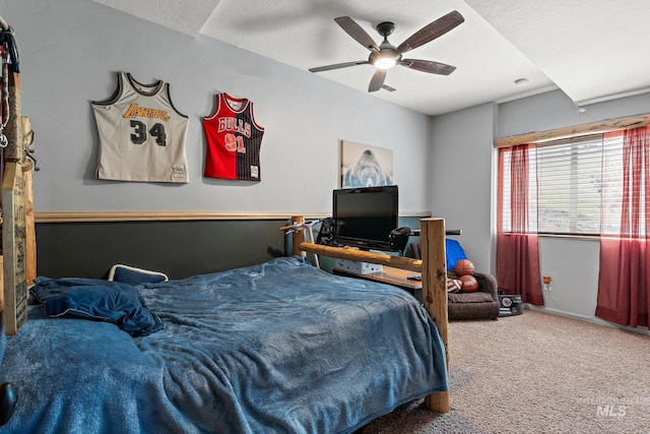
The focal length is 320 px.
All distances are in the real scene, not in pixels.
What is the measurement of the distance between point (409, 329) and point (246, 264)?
1646 mm

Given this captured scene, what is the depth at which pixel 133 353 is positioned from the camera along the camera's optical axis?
1049 mm

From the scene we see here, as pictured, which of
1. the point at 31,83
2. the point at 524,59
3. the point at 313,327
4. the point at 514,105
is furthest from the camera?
the point at 514,105

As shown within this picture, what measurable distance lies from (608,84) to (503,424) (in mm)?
3177

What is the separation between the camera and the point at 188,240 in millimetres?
2535

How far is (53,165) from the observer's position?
2.02 m

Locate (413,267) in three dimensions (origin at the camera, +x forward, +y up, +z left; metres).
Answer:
(1.91, -0.31, -0.53)

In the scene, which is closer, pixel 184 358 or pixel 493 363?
pixel 184 358

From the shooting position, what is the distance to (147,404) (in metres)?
0.95

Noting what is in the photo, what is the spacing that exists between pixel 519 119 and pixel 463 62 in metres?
1.48

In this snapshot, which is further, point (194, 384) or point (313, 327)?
point (313, 327)

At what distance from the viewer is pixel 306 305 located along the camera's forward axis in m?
1.68

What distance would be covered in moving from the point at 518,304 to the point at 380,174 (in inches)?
85.3

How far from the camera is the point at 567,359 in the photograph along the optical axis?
247cm

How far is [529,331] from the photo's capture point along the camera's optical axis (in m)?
3.06

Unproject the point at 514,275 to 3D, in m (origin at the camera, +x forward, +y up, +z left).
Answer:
(3.91, -0.73, -2.33)

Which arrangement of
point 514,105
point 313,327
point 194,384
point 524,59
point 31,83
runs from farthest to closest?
point 514,105, point 524,59, point 31,83, point 313,327, point 194,384

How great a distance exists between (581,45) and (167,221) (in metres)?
3.32

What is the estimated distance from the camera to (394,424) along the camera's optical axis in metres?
1.69

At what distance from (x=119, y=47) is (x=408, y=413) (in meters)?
3.01

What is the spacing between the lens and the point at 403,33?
253 cm

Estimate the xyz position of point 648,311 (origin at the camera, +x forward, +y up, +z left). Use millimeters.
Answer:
(2955, -879, -3010)
